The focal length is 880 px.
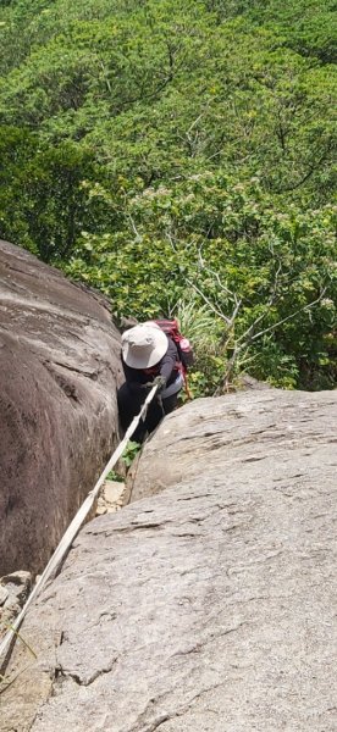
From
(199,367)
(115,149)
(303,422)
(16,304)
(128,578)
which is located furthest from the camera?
(115,149)

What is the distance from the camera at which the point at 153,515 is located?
186 inches

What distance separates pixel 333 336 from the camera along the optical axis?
40.9 feet

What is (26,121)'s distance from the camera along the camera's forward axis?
22359 millimetres

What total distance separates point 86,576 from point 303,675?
1320mm

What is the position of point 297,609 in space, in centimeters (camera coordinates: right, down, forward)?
(50, 95, 344)

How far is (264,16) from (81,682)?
32.0 metres

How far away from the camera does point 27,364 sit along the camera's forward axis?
490 centimetres

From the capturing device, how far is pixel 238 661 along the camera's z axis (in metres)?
3.20

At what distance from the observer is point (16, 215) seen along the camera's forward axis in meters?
12.4

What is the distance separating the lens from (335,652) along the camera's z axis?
3.20m

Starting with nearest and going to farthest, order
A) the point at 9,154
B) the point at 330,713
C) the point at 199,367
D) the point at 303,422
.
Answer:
1. the point at 330,713
2. the point at 303,422
3. the point at 199,367
4. the point at 9,154

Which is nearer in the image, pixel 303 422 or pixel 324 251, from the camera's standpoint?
pixel 303 422

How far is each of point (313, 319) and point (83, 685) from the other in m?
8.86

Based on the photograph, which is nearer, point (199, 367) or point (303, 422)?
point (303, 422)

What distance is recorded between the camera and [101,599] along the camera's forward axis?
12.6 feet

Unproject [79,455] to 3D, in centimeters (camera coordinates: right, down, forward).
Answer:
(-55, 56, 546)

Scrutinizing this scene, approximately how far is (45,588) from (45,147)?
33.3 feet

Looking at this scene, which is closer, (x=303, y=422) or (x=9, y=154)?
(x=303, y=422)

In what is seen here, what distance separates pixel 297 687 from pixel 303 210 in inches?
502

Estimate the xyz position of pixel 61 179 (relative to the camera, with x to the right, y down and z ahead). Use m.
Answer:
(-1.53, -2.67, 12.62)

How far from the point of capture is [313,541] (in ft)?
12.9

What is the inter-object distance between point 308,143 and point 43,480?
1544 cm
